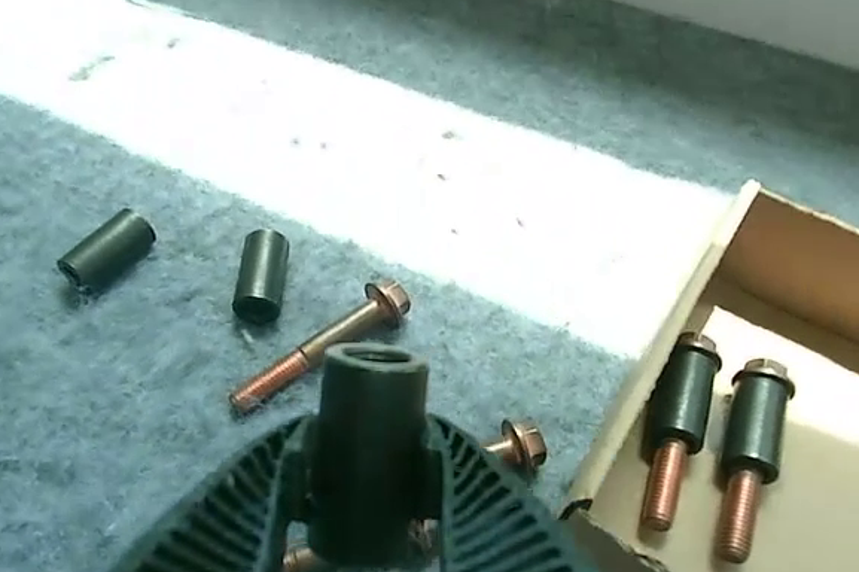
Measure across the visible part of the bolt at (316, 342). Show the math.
Actual size ≈ 7.0 cm
Opposite edges: (237, 387), (405, 292)
Apparent size = sqrt((405 - 237)^2 + (387 - 292)^2) = 193 px
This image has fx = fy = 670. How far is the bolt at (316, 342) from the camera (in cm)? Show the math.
Distance = focal length * actual size / apparent size = 670 * 7.0 / 193 = 24.3 cm
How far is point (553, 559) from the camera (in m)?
0.091
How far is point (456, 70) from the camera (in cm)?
36.7
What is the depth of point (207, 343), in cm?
25.0
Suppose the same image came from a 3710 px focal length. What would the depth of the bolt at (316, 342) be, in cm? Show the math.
Distance = focal length * actual size / apparent size = 3710 * 7.0 / 193 = 134.6 cm
